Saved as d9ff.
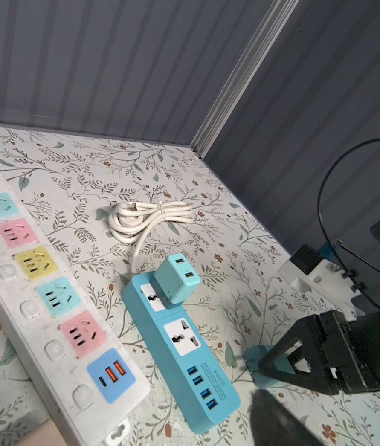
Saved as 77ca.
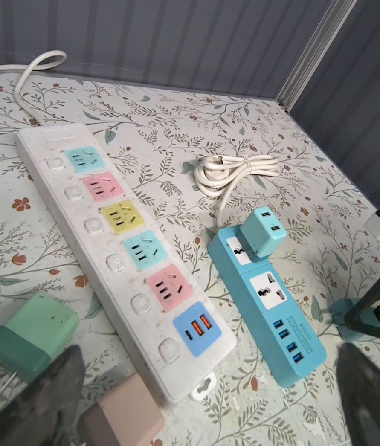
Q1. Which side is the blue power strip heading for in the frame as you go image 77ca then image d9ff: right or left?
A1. left

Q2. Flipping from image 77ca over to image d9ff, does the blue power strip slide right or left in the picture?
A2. left

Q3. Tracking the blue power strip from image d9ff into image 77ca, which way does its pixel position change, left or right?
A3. right

